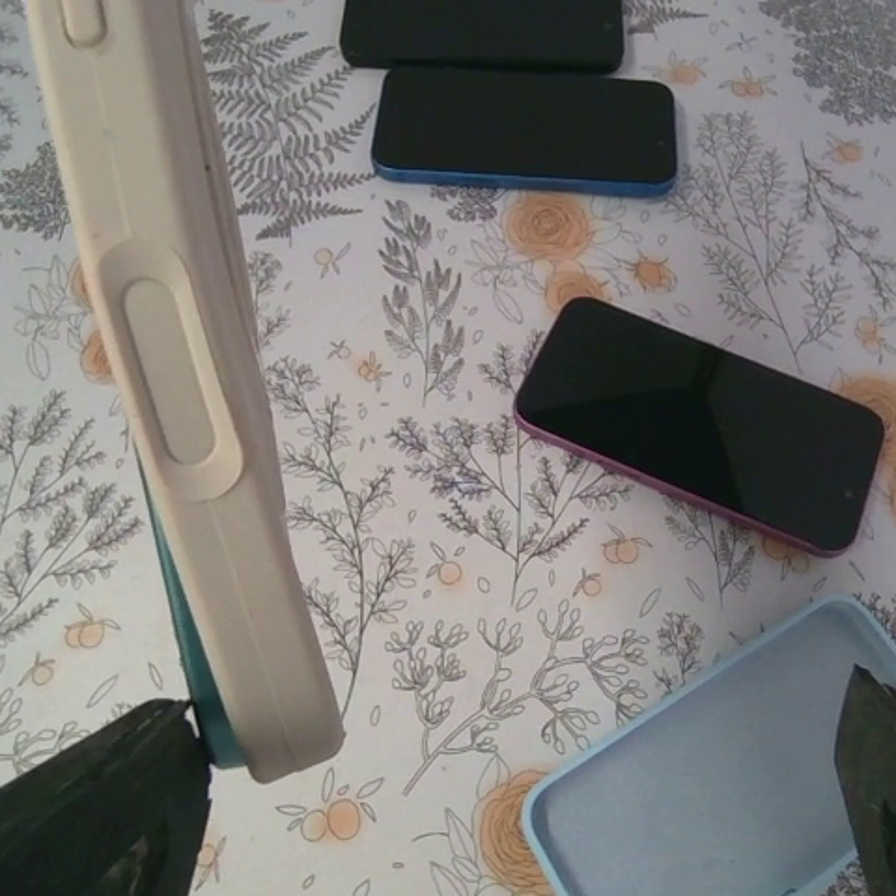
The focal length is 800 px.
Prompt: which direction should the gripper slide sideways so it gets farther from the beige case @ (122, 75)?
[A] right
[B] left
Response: [A]

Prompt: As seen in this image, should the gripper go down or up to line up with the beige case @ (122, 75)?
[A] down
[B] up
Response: [B]

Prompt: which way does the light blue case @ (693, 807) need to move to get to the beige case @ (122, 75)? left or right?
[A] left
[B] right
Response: [A]

